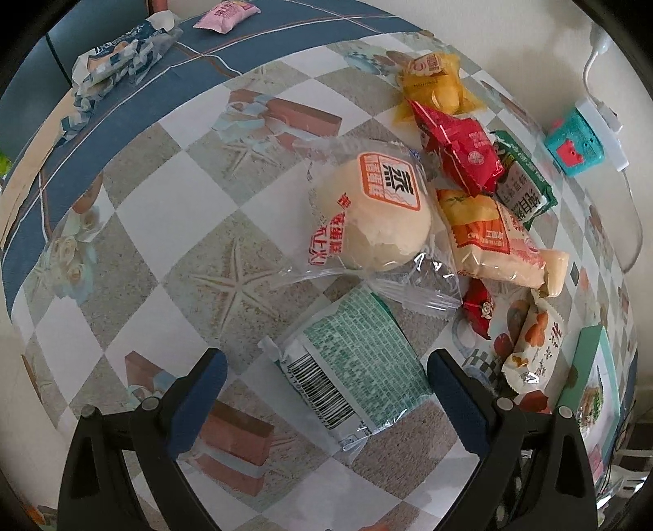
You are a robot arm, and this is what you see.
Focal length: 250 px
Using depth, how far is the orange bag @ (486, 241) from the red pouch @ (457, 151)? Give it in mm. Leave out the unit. 53
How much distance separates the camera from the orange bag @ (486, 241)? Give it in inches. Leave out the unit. 4.4
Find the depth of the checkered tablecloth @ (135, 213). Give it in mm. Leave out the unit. 120
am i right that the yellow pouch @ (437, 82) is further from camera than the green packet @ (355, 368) yep
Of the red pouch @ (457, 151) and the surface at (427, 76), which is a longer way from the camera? surface at (427, 76)
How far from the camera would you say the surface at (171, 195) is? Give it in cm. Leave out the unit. 12.5
